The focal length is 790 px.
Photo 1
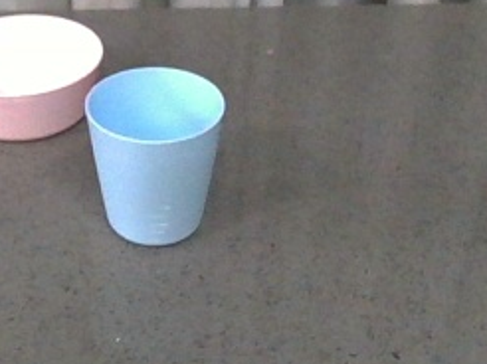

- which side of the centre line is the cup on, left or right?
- left
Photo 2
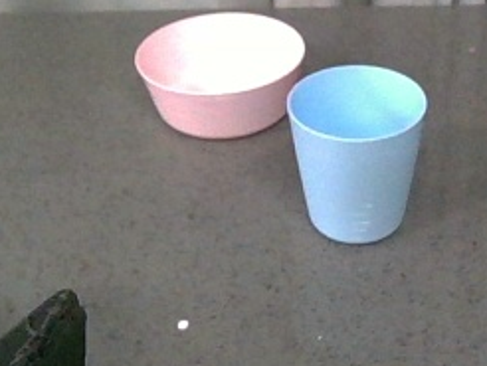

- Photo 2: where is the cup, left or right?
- right
